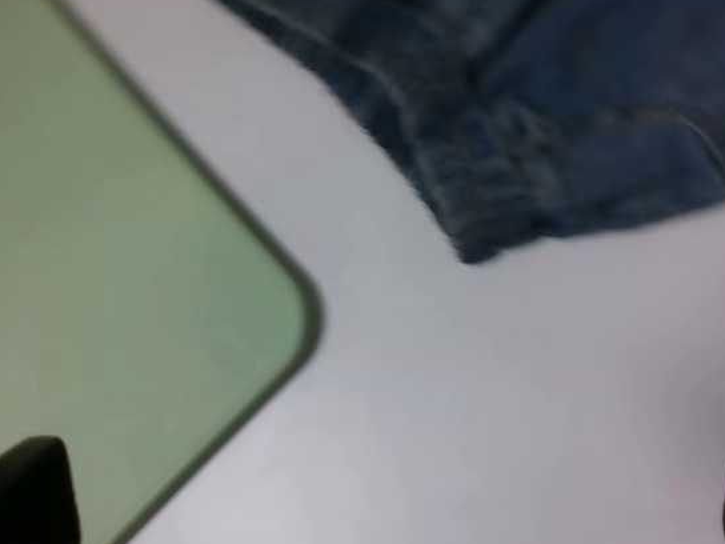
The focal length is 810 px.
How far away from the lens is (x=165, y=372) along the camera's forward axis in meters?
0.44

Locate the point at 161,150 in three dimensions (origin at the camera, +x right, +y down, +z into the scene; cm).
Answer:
(-11.5, -7.0, 46.8)

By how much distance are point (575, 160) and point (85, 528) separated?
1.031 feet

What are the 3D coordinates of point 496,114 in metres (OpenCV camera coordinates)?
(0.065, -0.076, 0.393)

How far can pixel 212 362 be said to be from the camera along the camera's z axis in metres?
0.43

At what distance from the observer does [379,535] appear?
0.39m

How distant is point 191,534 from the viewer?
0.42 metres

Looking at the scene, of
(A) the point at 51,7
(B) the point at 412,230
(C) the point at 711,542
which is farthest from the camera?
(A) the point at 51,7

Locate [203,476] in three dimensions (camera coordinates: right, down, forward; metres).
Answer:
(-0.083, 0.106, 0.421)

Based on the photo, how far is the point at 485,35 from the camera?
409mm

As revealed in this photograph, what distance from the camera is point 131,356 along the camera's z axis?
445 mm

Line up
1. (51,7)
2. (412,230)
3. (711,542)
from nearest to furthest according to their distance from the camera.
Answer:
1. (711,542)
2. (412,230)
3. (51,7)

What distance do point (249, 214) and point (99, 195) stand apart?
3.74 inches

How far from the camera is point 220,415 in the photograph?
0.42m

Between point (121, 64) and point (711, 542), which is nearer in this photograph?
point (711, 542)

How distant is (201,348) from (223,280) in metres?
0.04

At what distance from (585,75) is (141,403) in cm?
28.3

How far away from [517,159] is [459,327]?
87 mm

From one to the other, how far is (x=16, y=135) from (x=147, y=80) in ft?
0.29

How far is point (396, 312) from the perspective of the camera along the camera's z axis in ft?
1.36

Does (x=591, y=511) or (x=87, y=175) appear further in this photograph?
(x=87, y=175)

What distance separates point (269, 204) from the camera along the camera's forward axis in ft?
1.46
